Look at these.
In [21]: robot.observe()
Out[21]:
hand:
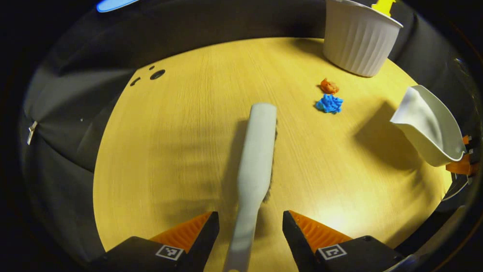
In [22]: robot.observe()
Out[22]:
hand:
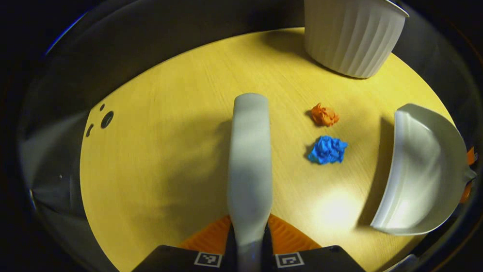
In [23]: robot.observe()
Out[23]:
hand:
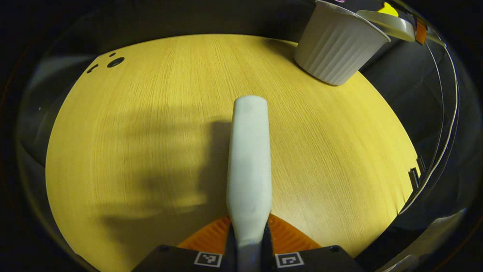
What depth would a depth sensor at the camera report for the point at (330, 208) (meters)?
I'd estimate 0.167 m.
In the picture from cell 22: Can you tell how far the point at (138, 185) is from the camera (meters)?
Close to 0.176 m.
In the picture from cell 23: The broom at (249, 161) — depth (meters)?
Estimated at 0.112 m.
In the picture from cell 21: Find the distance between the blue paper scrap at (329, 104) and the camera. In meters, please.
Close to 0.232 m.
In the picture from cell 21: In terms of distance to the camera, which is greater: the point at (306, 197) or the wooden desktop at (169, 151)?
It would be the wooden desktop at (169, 151).
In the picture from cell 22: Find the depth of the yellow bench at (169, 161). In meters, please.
Depth: 0.185 m.
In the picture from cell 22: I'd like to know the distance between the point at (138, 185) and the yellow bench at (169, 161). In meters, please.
Estimated: 0.070 m.
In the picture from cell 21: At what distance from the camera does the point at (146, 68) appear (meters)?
It's about 0.402 m away.
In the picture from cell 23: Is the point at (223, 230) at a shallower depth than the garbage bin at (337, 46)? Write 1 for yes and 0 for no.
1
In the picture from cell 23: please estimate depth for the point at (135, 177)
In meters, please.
It's roughly 0.149 m from the lens.
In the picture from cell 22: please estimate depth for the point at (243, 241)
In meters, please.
The depth is 0.088 m.
